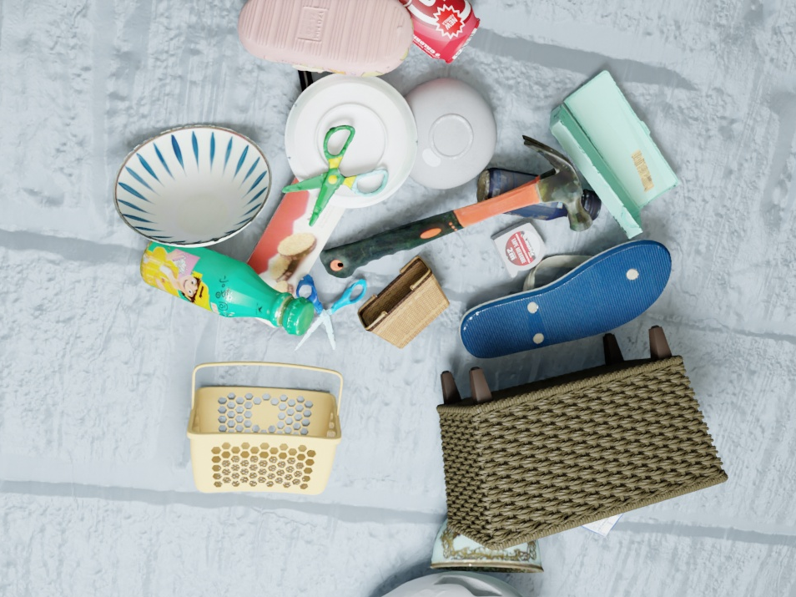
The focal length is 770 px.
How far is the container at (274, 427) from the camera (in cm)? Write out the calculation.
Endpoints: (186, 427), (340, 427)
Real size ≈ 19.5 cm
Size in pixels = 340 - 186 = 154 px
Depth = focal length * real size / size in pixels = 770 * 19.5 / 154 = 97.5 cm
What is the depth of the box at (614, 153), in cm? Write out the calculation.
Endpoints: (554, 108), (642, 231)
Real size ≈ 19.2 cm
Size in pixels = sqrt((642 - 554)^2 + (231 - 108)^2) = 151 px
Depth = focal length * real size / size in pixels = 770 * 19.2 / 151 = 97.9 cm
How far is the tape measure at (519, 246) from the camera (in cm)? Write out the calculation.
Endpoints: (508, 227), (529, 270)
Real size ≈ 6.3 cm
Size in pixels = sqrt((529 - 508)^2 + (270 - 227)^2) = 48 px
Depth = focal length * real size / size in pixels = 770 * 6.3 / 48 = 101.1 cm
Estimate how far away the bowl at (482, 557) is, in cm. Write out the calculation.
Endpoints: (433, 545), (539, 552)
Real size ≈ 15.0 cm
Size in pixels = sqrt((539 - 433)^2 + (552 - 545)^2) = 106 px
Depth = focal length * real size / size in pixels = 770 * 15.0 / 106 = 109.0 cm
